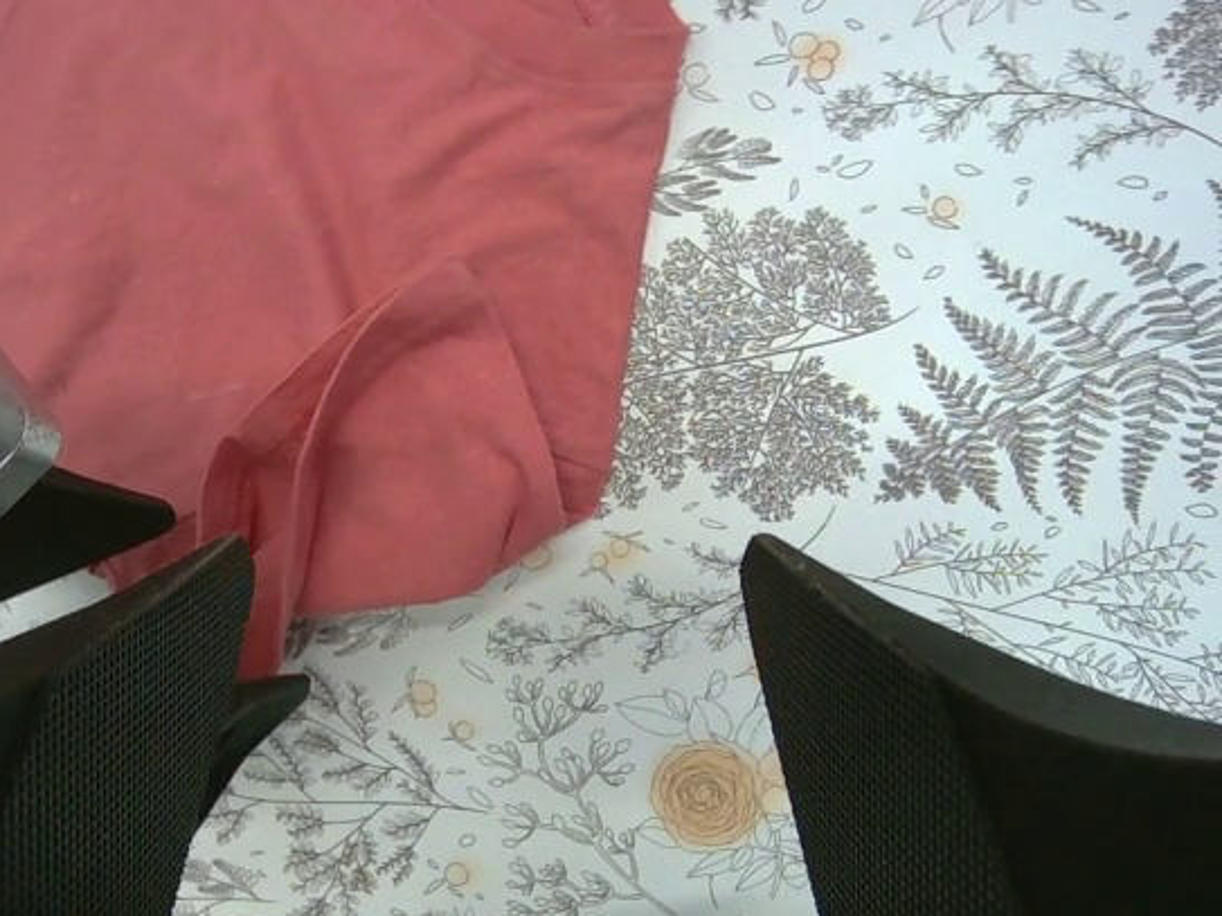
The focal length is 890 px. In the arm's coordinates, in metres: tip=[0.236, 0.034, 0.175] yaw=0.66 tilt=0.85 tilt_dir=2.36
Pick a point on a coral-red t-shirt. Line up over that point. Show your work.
Coral-red t-shirt: pixel (280, 174)
Where the gripper would land: (560, 490)
Offset right in the image ≈ -0.105 m
Offset up in the image ≈ 0.111 m
Image right, in the arm's axes = (cos(yaw), sin(yaw)) = (cos(0.66), sin(0.66)) = (0.790, 0.613)
Image up, in the arm's axes = (-sin(yaw), cos(yaw)) = (-0.613, 0.790)
Move = offset right × image right + offset up × image up = -0.105 × (0.790, 0.613) + 0.111 × (-0.613, 0.790) = (-0.151, 0.023) m
New position = tip + move = (0.236, 0.034) + (-0.151, 0.023) = (0.085, 0.057) m
Length of the move = √((-0.151)² + 0.023²) = 0.153 m
Lined up already (within 0.02 m)? 0.153 ≥ 0.02, so no
